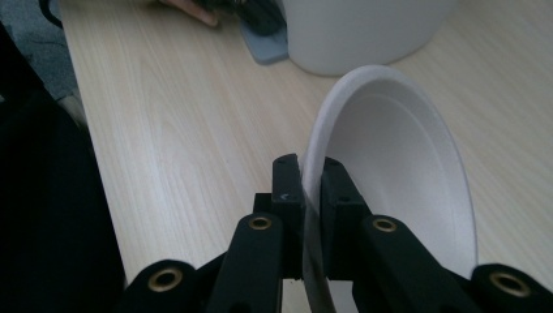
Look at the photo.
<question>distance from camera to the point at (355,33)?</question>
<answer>240 mm</answer>
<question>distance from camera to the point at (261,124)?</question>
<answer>271 mm</answer>
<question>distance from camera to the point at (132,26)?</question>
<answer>321 mm</answer>
